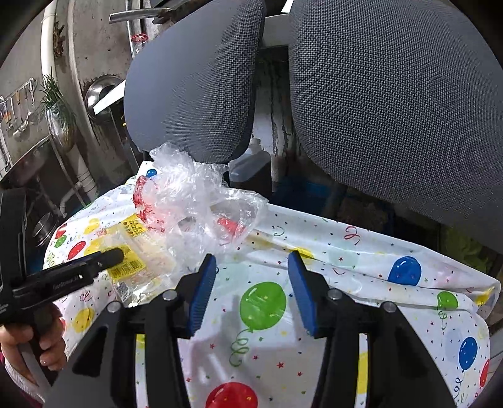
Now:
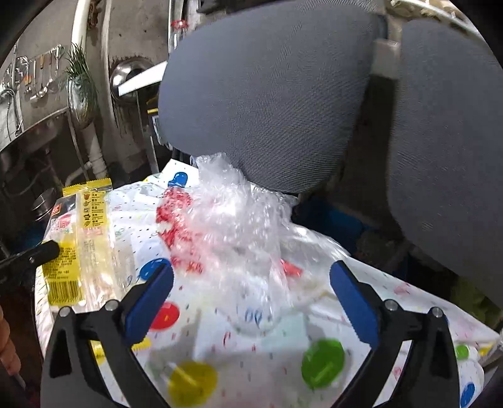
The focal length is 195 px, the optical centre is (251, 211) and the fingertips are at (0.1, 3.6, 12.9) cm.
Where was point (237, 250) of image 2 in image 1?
[190, 219]
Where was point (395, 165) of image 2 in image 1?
[295, 113]
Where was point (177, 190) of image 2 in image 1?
[142, 178]
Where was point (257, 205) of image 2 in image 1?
[196, 177]
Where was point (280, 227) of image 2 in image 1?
[213, 190]
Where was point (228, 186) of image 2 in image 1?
[175, 167]
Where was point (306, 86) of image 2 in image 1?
[214, 72]
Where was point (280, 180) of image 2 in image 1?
[210, 153]
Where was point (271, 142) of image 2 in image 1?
[197, 124]
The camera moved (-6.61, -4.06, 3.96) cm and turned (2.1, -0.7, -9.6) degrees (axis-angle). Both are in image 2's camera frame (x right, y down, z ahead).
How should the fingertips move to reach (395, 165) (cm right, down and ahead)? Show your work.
Match in image 1: (295, 113)
Lens distortion: too large to triangulate
Depth ≈ 13.6 cm
Right of the camera ≈ 12.9 cm
Down from the camera ≈ -4.1 cm
From the fingertips = (right, down, depth) − fingertips = (12.9, -4.1, 13.6) − (0.1, 3.6, 12.9) = (12.8, -7.7, 0.7) cm
Would the fingertips close on that exact spot? no
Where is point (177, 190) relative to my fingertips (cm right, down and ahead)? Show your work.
Match in image 1: (142, 178)
Lens distortion: too large to triangulate
Depth ≈ 22.7 cm
Right of the camera ≈ -9.2 cm
Down from the camera ≈ -2.6 cm
From the fingertips = (right, down, depth) − fingertips = (-9.2, -2.6, 22.7) − (0.1, 3.6, 12.9) = (-9.3, -6.2, 9.8) cm
Would the fingertips close on that exact spot? no
